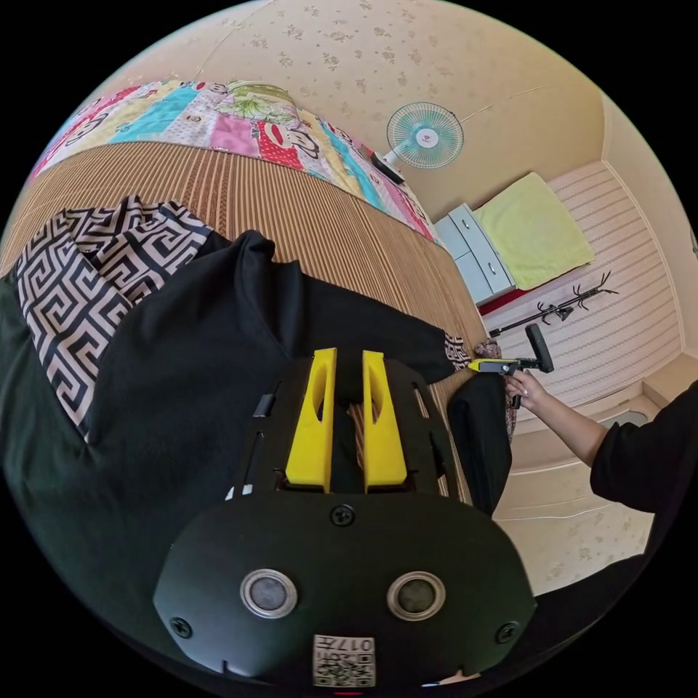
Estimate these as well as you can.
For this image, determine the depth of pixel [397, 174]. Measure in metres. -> Its depth is about 0.776 metres.
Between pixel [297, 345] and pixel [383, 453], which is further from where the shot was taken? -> Pixel [297, 345], it's more distant.
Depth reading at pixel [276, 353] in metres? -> 0.174 metres from the camera.
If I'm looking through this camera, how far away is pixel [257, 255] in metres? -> Looks like 0.170 metres.
